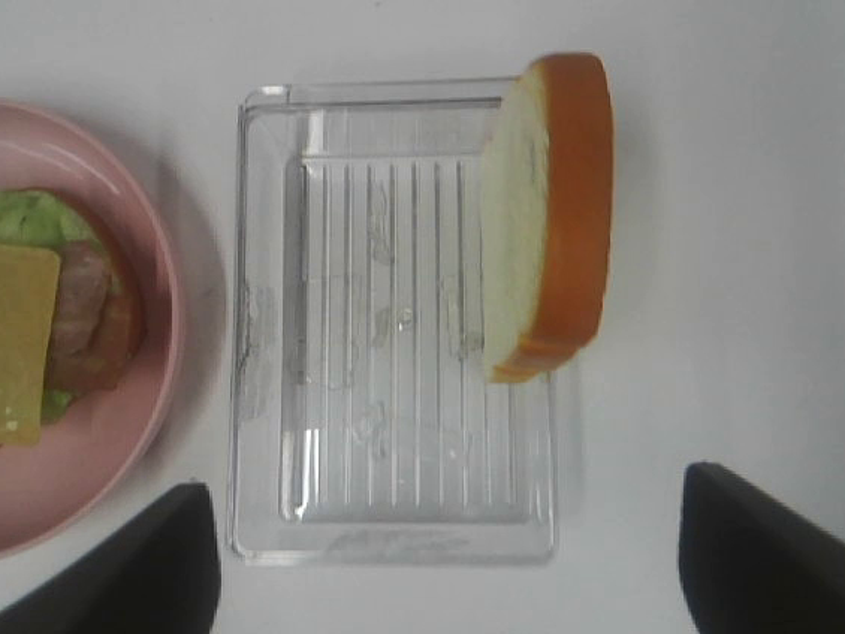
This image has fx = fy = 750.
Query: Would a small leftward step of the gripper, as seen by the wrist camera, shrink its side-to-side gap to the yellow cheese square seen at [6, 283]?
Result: yes
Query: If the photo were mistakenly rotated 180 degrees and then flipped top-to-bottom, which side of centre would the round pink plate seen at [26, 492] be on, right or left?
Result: right
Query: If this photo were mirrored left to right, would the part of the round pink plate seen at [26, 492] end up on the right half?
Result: yes
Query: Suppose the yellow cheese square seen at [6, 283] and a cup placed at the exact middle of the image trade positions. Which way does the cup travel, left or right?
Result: left
